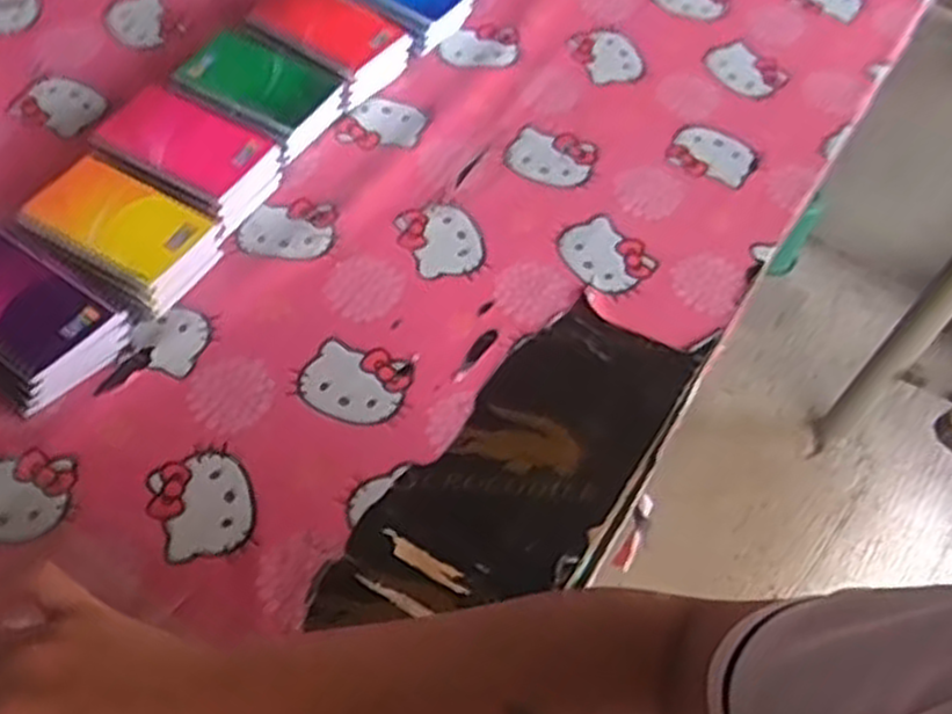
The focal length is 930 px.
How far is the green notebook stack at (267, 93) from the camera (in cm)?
83.2
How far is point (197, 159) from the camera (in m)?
0.76
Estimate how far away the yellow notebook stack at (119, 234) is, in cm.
73.6
